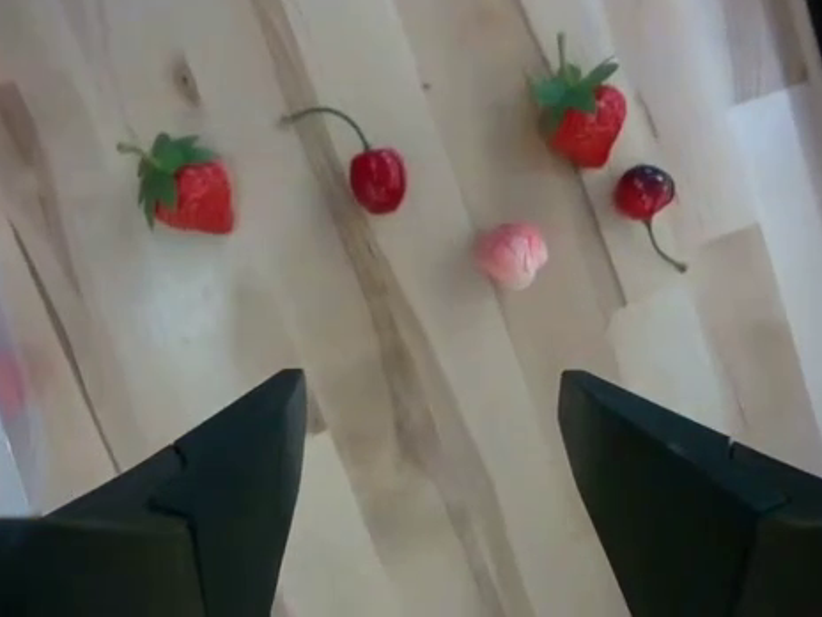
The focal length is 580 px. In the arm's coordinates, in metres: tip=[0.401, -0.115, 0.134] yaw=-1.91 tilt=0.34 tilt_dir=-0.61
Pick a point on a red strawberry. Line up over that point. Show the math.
Red strawberry: pixel (193, 190)
Spot straight below the gripper: (386, 330)
Offset right in the image ≈ -0.073 m
Offset up in the image ≈ 0.053 m
Image right, in the arm's axes = (cos(yaw), sin(yaw)) = (cos(-1.91), sin(-1.91)) = (-0.333, -0.943)
Image up, in the arm's axes = (-sin(yaw), cos(yaw)) = (0.943, -0.333)
Move = offset right · image right + offset up · image up = -0.073 · (-0.333, -0.943) + 0.053 · (0.943, -0.333) = (0.074, 0.051) m
Goal = tip + move = (0.401, -0.115) + (0.074, 0.051) = (0.475, -0.064) m
Length of the move = √(0.074² + 0.051²) = 0.090 m
Lined up before the move (within 0.02 m)? 0.090 ≥ 0.02, so no
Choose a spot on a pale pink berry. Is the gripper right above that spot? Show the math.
Pale pink berry: pixel (512, 252)
Spot straight below the gripper: (386, 330)
Offset right in the image ≈ 0.048 m
Offset up in the image ≈ 0.033 m
Image right, in the arm's axes = (cos(yaw), sin(yaw)) = (cos(-1.91), sin(-1.91)) = (-0.333, -0.943)
Image up, in the arm's axes = (-sin(yaw), cos(yaw)) = (0.943, -0.333)
Move = offset right · image right + offset up · image up = 0.048 · (-0.333, -0.943) + 0.033 · (0.943, -0.333) = (0.015, -0.056) m
Goal = tip + move = (0.401, -0.115) + (0.015, -0.056) = (0.416, -0.171) m
Length of the move = √(0.015² + (-0.056)²) = 0.058 m
Lined up (within 0.02 m)? 0.058 ≥ 0.02, so no
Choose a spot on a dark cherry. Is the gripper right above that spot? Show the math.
Dark cherry: pixel (643, 192)
Spot straight below the gripper: (386, 330)
Offset right in the image ≈ 0.107 m
Offset up in the image ≈ 0.059 m
Image right, in the arm's axes = (cos(yaw), sin(yaw)) = (cos(-1.91), sin(-1.91)) = (-0.333, -0.943)
Image up, in the arm's axes = (-sin(yaw), cos(yaw)) = (0.943, -0.333)
Move = offset right · image right + offset up · image up = 0.107 · (-0.333, -0.943) + 0.059 · (0.943, -0.333) = (0.020, -0.121) m
Goal = tip + move = (0.401, -0.115) + (0.020, -0.121) = (0.421, -0.236) m
Length of the move = √(0.020² + (-0.121)²) = 0.123 m
Lined up (within 0.02 m)? 0.123 ≥ 0.02, so no
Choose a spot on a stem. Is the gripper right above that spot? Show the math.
Stem: pixel (346, 117)
Spot straight below the gripper: (386, 330)
Offset right in the image ≈ -0.018 m
Offset up in the image ≈ 0.087 m
Image right, in the arm's axes = (cos(yaw), sin(yaw)) = (cos(-1.91), sin(-1.91)) = (-0.333, -0.943)
Image up, in the arm's axes = (-sin(yaw), cos(yaw)) = (0.943, -0.333)
Move = offset right · image right + offset up · image up = -0.018 · (-0.333, -0.943) + 0.087 · (0.943, -0.333) = (0.088, -0.012) m
Goal = tip + move = (0.401, -0.115) + (0.088, -0.012) = (0.489, -0.127) m
Length of the move = √(0.088² + (-0.012)²) = 0.089 m
Lined up (within 0.02 m)? 0.089 ≥ 0.02, so no
